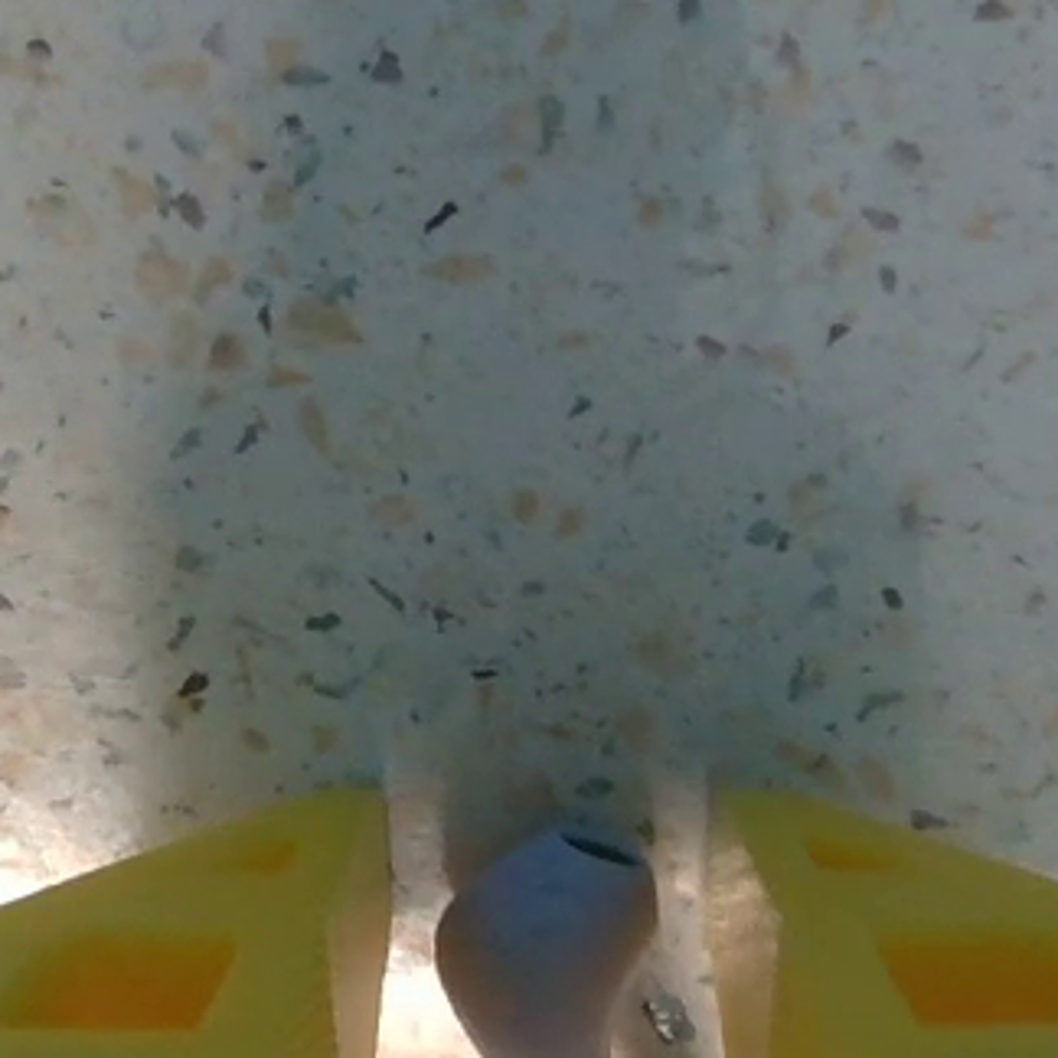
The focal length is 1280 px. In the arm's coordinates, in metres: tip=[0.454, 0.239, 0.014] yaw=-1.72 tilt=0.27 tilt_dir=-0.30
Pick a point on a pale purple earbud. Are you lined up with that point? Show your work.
Pale purple earbud: at (540, 958)
Spot straight below the gripper: (546, 850)
Offset right in the image ≈ -0.001 m
Offset up in the image ≈ -0.006 m
Image right, in the arm's axes = (cos(yaw), sin(yaw)) = (cos(-1.72), sin(-1.72)) = (-0.149, -0.989)
Image up, in the arm's axes = (-sin(yaw), cos(yaw)) = (0.989, -0.149)
Move = offset right · image right + offset up · image up = -0.001 · (-0.149, -0.989) + (-0.006) · (0.989, -0.149) = (-0.006, 0.002) m
New position = tip + move = (0.454, 0.239) + (-0.006, 0.002) = (0.448, 0.241) m
Length of the move = √((-0.006)² + 0.002²) = 0.006 m
Lined up (within 0.02 m)? 0.006 < 0.02, so yes
